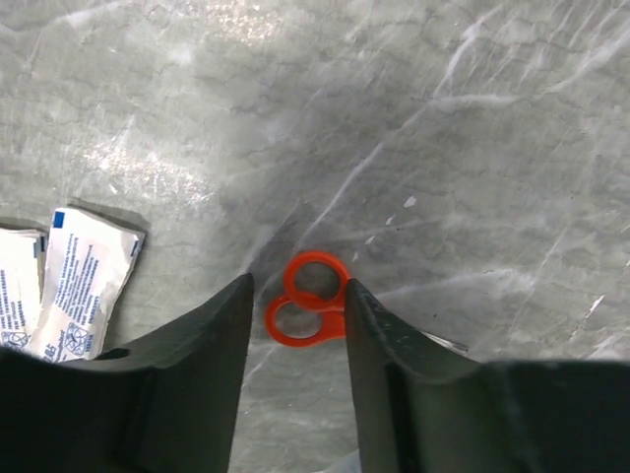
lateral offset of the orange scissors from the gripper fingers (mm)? right 12
